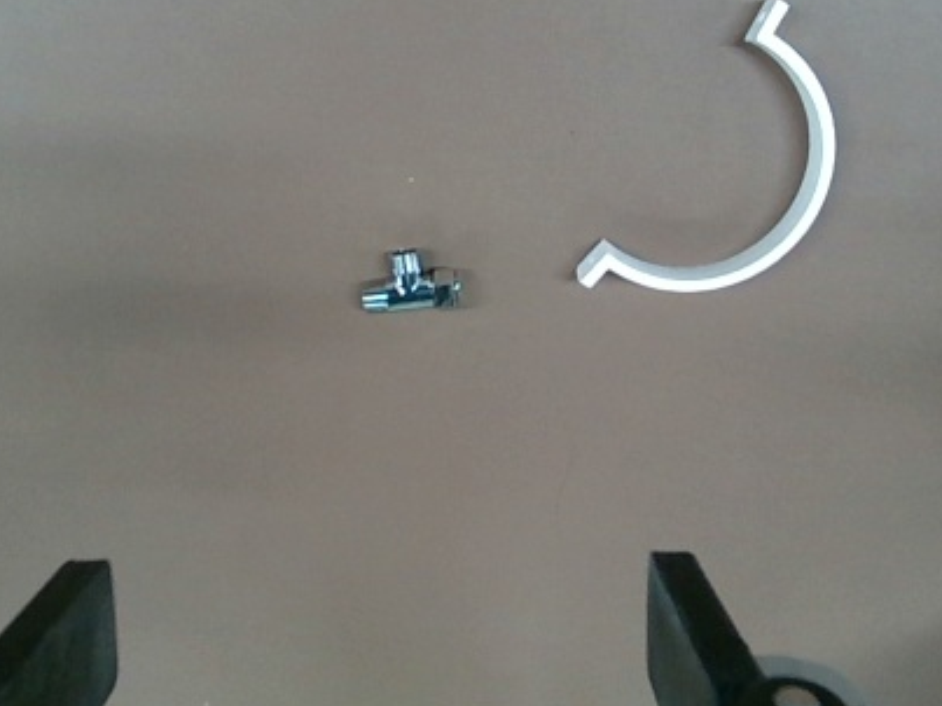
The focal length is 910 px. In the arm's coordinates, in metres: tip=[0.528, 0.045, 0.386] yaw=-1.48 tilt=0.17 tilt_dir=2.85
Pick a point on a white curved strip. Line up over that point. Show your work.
White curved strip: pixel (774, 246)
Spot straight below the gripper: (465, 176)
Offset right in the picture ≈ 0.181 m
Offset up in the picture ≈ -0.042 m
Picture right, in the arm's axes = (cos(yaw), sin(yaw)) = (cos(-1.48), sin(-1.48)) = (0.091, -0.996)
Picture up, in the arm's axes = (-sin(yaw), cos(yaw)) = (0.996, 0.091)
Move = offset right × picture right + offset up × picture up = 0.181 × (0.091, -0.996) + (-0.042) × (0.996, 0.091) = (-0.025, -0.184) m
Target = tip + move = (0.528, 0.045) + (-0.025, -0.184) = (0.503, -0.139) m
Distance to move = √((-0.025)² + (-0.184)²) = 0.186 m
Already lined up (within 0.02 m)? 0.186 ≥ 0.02, so no
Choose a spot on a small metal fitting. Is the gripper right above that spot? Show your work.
Small metal fitting: pixel (417, 288)
Spot straight below the gripper: (465, 176)
Offset right in the picture ≈ -0.029 m
Offset up in the picture ≈ -0.065 m
Picture right, in the arm's axes = (cos(yaw), sin(yaw)) = (cos(-1.48), sin(-1.48)) = (0.091, -0.996)
Picture up, in the arm's axes = (-sin(yaw), cos(yaw)) = (0.996, 0.091)
Move = offset right × picture right + offset up × picture up = -0.029 × (0.091, -0.996) + (-0.065) × (0.996, 0.091) = (-0.067, 0.023) m
Target = tip + move = (0.528, 0.045) + (-0.067, 0.023) = (0.461, 0.068) m
Distance to move = √((-0.067)² + 0.023²) = 0.071 m
Lined up (within 0.02 m)? 0.071 ≥ 0.02, so no
